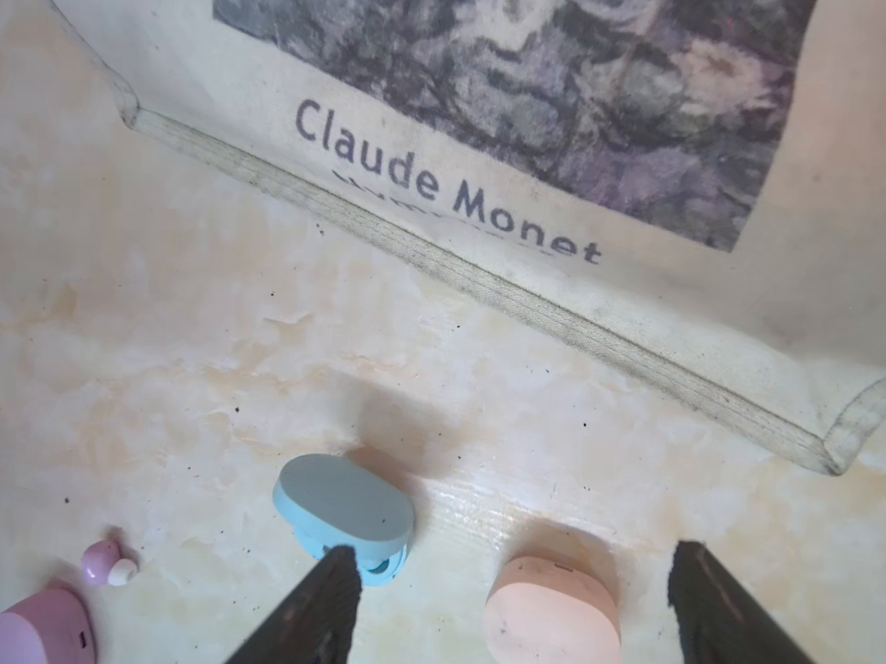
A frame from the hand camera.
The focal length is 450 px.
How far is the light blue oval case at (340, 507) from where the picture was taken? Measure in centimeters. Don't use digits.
Nineteen centimetres.
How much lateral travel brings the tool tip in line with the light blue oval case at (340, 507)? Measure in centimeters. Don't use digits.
Left by seven centimetres.
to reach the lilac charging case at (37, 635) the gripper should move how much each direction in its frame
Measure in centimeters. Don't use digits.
Left by twenty-five centimetres, down by sixteen centimetres, forward by eight centimetres.
